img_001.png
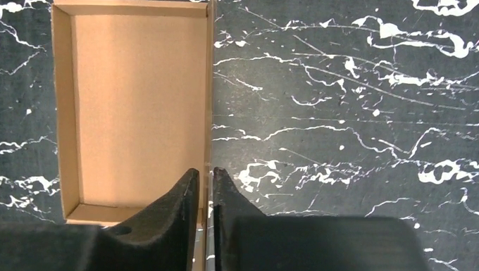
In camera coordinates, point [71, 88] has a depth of 28 cm.
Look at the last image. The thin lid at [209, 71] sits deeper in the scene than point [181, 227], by 21 cm.
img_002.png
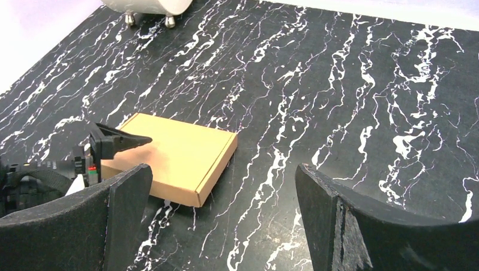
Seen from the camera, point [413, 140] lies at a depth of 40 cm.
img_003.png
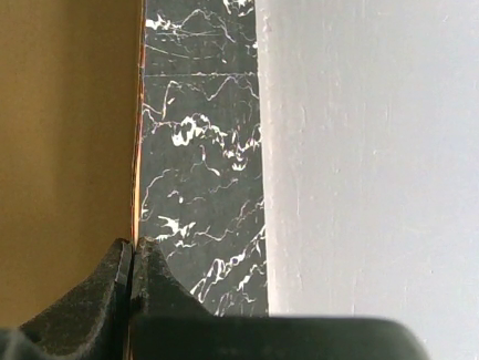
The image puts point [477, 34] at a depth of 53 cm.
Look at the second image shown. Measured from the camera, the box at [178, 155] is 39 cm away.
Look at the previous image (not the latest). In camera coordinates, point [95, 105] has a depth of 55 cm.
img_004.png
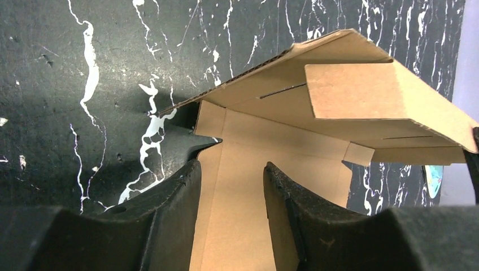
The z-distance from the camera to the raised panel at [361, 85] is 10 cm.
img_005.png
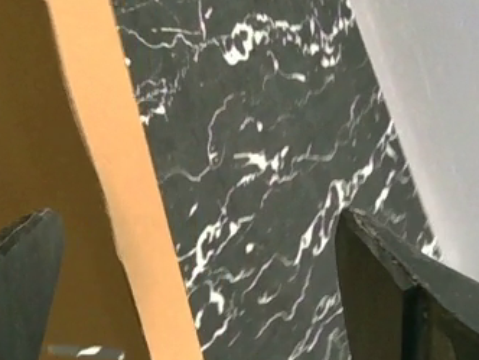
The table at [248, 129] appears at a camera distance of 46 cm.
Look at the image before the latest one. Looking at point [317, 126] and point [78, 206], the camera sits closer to point [78, 206].
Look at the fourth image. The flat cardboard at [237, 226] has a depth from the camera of 23 cm.
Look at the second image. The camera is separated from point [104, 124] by 52 cm.
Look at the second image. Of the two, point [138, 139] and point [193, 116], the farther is point [193, 116].
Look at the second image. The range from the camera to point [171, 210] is 40 cm.
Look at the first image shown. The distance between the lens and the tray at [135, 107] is 29 cm.
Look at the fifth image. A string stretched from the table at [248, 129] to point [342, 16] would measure 19 cm.
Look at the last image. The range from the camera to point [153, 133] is 39 cm.
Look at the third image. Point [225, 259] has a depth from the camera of 53 cm.
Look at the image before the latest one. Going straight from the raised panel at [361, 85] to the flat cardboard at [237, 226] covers 18 cm.
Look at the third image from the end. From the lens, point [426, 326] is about 60 cm away.
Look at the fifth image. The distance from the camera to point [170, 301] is 20 cm.
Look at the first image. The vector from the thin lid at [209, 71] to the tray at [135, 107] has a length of 8 cm.
